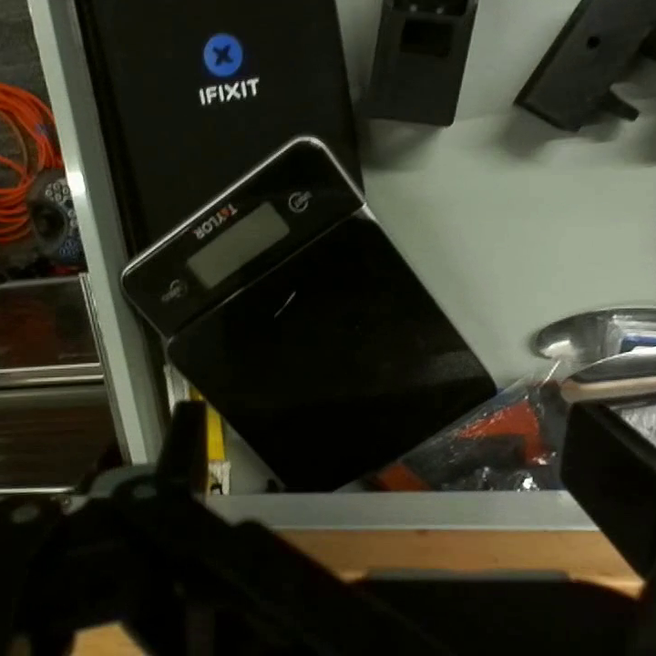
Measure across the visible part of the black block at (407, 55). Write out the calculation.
Physical span ≈ 4.4 cm
Edge pixels: (376, 49), (464, 68)
Span in the image = √((464 − 376)² + (68 − 49)²) = 90 px
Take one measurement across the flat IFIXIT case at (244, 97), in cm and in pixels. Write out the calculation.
Physical span ≈ 14.0 cm
Edge pixels: (102, 127), (346, 76)
Span in the image = √((346 − 102)² + (127 − 76)²) = 249 px
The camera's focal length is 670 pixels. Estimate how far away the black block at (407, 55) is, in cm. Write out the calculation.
Depth = focal length × physical span / span in the image = 670 × 4.4 / 90 = 32.8 cm
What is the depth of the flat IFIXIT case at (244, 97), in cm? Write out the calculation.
Depth = focal length × physical span / span in the image = 670 × 14.0 / 249 = 37.7 cm
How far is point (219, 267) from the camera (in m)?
0.387
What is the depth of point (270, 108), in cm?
36.2
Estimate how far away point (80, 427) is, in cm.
51.0
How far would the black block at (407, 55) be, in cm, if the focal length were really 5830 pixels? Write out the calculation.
Depth = focal length × physical span / span in the image = 5830 × 4.4 / 90 = 285.0 cm
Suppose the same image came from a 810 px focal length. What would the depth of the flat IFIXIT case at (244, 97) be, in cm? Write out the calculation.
Depth = focal length × physical span / span in the image = 810 × 14.0 / 249 = 45.5 cm
